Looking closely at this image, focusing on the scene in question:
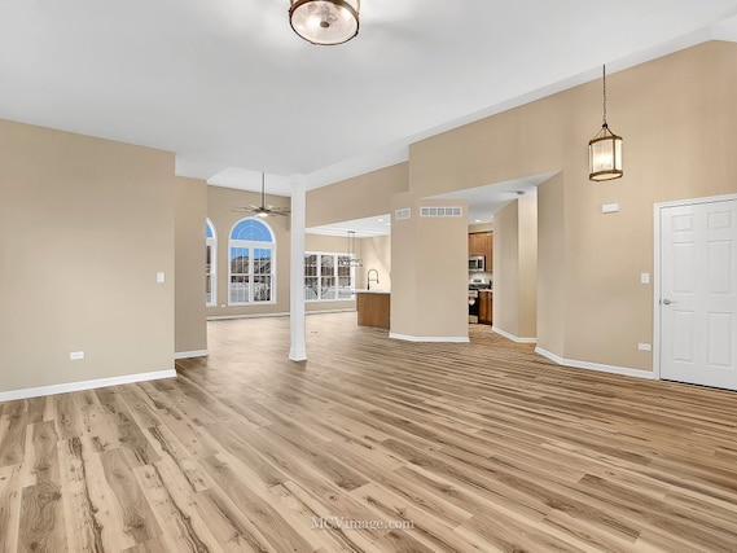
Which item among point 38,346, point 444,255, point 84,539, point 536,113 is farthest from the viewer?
point 444,255

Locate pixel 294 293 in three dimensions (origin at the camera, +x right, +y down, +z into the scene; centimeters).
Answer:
(-112, 26, 589)

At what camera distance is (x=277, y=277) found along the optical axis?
12402 mm

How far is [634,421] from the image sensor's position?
3341 mm

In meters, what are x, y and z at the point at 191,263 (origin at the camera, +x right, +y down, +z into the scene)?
(-2.84, -0.21, 6.19)

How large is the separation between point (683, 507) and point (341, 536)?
1830mm

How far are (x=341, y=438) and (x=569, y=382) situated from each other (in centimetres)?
298

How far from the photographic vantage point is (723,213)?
4.30 meters

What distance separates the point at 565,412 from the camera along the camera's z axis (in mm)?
3551

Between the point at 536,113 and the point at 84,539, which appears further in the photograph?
the point at 536,113

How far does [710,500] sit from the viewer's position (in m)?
2.18

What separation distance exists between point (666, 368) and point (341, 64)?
4.91 m

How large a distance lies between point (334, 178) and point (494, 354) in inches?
239

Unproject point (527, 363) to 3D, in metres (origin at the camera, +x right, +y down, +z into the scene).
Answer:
(2.26, 1.23, 5.57)

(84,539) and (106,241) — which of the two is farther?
(106,241)

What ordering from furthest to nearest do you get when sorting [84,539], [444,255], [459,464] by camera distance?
1. [444,255]
2. [459,464]
3. [84,539]

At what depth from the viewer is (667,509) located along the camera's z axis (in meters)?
2.08

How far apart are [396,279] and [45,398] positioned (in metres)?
5.59

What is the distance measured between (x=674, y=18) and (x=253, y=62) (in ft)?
9.26

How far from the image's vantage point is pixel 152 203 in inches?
188

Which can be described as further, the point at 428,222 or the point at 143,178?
the point at 428,222

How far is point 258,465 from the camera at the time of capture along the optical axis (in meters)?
2.56

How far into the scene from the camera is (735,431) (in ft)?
10.3
